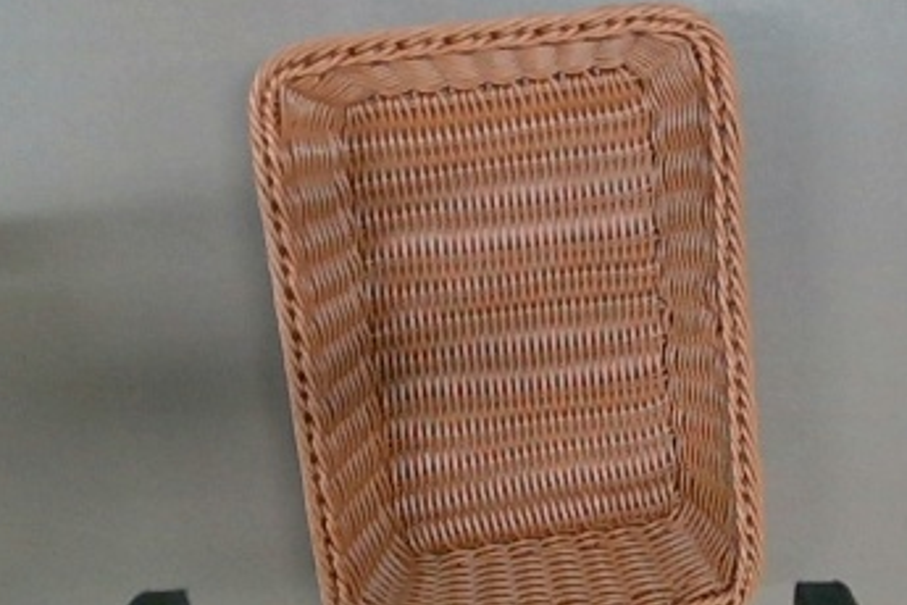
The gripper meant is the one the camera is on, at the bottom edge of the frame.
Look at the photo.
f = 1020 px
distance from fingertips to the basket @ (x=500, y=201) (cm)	42.4
